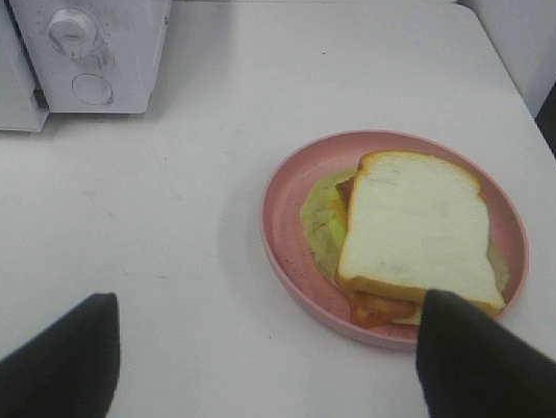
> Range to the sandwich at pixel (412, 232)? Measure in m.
0.379m
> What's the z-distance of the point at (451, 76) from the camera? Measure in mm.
591mm
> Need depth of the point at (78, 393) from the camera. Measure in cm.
9.6cm
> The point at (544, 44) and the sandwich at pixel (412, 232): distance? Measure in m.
0.299m
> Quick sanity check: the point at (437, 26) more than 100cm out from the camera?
no
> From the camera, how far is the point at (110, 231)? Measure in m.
0.436m
